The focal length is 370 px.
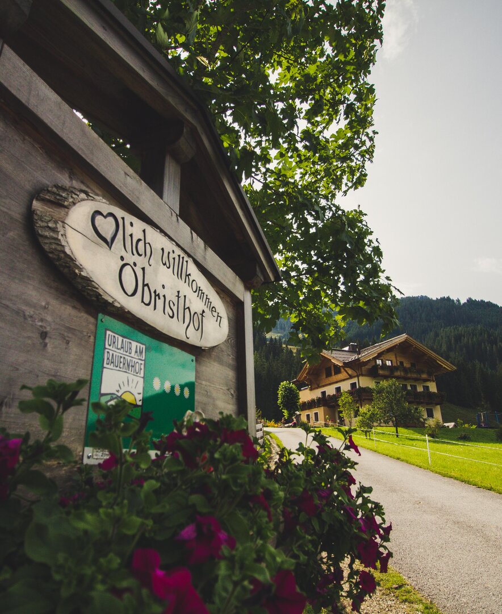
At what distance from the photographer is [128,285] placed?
2072mm

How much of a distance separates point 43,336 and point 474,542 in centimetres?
669

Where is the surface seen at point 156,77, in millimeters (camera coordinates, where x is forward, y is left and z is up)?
(2539, 651, 1578)

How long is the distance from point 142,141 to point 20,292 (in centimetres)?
189

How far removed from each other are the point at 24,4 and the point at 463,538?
301 inches

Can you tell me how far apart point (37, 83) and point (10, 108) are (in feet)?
0.60

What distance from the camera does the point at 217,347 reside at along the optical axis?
3.31m

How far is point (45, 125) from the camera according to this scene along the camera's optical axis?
66.2 inches

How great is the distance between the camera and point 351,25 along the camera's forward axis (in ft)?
17.2

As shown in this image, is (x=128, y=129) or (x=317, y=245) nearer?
(x=128, y=129)

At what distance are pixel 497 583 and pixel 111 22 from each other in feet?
20.9

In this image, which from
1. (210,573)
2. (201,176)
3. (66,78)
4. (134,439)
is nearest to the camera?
(210,573)

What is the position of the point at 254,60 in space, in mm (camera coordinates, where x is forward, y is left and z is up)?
(3336, -28, 2228)

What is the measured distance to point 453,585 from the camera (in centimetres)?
420

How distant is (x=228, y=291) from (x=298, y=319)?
3855 millimetres

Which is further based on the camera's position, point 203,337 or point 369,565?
point 203,337

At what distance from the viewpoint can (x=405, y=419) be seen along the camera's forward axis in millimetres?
22766

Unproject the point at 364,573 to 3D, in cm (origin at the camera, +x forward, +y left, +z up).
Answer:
(204, -63, -147)

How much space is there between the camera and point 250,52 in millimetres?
5637

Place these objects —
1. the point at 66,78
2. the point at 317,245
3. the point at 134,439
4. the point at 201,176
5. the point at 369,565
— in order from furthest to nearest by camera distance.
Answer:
the point at 317,245, the point at 201,176, the point at 66,78, the point at 369,565, the point at 134,439

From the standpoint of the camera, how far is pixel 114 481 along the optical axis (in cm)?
94

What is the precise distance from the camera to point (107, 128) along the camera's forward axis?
293cm

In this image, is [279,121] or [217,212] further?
[217,212]
